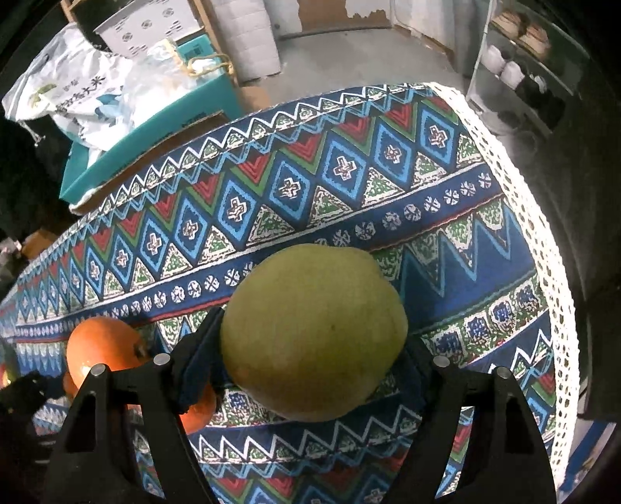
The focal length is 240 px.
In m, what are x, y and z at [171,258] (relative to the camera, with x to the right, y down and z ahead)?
(-0.091, 0.005, 0.152)

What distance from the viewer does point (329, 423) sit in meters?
0.107

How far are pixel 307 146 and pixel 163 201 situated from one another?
112 mm

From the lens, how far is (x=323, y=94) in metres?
0.154

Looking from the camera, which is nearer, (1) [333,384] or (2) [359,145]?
(1) [333,384]

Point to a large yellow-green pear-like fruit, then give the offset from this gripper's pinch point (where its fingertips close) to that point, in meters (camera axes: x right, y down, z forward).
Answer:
[314,333], offset (0.003, -0.011, -0.058)

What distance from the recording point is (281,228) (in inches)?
5.73

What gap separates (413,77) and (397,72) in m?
0.068

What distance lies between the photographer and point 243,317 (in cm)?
8.5

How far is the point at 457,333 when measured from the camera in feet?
0.340

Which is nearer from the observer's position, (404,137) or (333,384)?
(333,384)

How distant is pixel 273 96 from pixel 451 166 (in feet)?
2.780

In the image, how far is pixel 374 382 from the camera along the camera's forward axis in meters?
0.078

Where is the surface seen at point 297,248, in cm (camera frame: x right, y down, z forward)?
(-0.1, -0.1, 9.3)

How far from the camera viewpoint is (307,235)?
14.2 centimetres

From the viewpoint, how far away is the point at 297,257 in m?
0.088

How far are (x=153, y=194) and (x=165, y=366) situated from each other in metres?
0.140
